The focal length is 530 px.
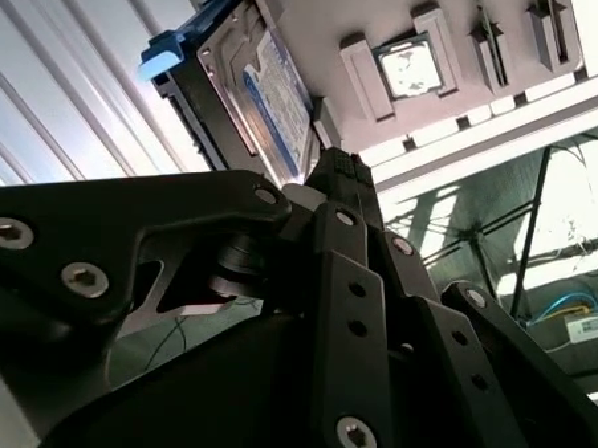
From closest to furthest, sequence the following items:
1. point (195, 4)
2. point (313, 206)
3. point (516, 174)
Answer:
point (313, 206) < point (195, 4) < point (516, 174)

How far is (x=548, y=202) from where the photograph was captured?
52.80 inches

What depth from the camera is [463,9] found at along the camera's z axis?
315mm

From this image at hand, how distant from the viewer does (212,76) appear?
0.656 ft

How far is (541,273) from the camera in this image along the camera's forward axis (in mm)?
1461

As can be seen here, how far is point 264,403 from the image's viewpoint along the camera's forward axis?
0.241ft

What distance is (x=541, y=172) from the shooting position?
47.48 inches

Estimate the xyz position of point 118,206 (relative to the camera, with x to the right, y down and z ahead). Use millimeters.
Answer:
(-31, -3, 92)

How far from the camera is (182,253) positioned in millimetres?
102

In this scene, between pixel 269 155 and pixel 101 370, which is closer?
pixel 101 370

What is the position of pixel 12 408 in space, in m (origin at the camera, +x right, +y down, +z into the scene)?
(-0.038, 0.024, 0.069)

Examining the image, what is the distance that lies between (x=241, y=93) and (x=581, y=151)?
1269 millimetres

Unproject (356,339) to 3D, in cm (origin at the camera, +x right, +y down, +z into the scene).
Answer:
(0.9, 1.8, 8.2)

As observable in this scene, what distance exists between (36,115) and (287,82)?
0.202 metres

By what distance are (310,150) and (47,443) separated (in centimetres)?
25.6

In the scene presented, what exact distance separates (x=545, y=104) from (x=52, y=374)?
36.2cm

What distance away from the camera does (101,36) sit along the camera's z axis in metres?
0.349

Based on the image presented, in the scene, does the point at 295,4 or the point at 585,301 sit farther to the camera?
the point at 585,301

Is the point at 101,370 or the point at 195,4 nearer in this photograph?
the point at 101,370

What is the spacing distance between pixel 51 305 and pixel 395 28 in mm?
302

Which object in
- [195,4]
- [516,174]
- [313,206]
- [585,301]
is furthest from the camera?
[585,301]

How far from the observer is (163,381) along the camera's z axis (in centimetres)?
7.0

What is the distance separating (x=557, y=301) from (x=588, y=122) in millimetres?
1313
